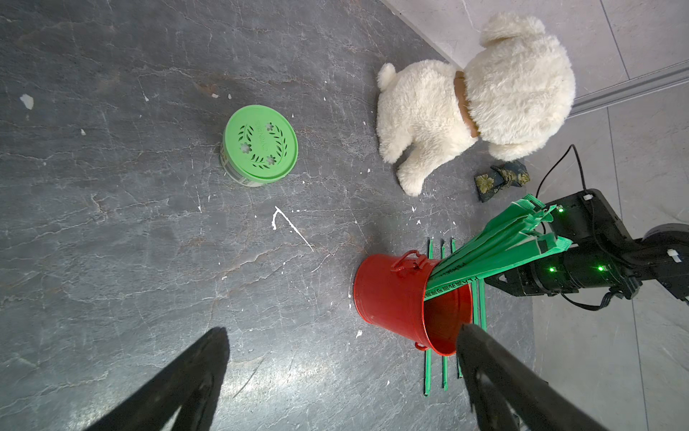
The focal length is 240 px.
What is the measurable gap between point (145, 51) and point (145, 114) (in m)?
0.056

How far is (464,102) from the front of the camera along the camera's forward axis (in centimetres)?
30.5

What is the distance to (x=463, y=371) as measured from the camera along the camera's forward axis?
94mm

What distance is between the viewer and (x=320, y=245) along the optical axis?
0.997 feet

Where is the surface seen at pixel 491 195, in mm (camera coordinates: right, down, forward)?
(342, -24, 556)

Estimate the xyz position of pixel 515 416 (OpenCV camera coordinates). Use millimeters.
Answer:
(61, 70, 86)

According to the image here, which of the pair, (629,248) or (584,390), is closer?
(629,248)

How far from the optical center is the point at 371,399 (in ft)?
1.072

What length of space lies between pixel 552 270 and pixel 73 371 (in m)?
0.560

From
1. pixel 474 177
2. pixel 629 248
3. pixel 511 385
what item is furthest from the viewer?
pixel 474 177

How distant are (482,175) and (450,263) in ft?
1.367

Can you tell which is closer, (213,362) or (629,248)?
(213,362)

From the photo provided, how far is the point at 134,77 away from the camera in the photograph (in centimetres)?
21.4

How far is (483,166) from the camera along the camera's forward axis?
0.579m

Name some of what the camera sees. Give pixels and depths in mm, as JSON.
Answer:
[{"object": "small dark pouch", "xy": [501, 180], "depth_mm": 559}, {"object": "can", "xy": [392, 295], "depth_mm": 268}]

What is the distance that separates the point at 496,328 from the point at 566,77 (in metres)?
0.492

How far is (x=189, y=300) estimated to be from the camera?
22.1cm

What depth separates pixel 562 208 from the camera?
13.99 inches
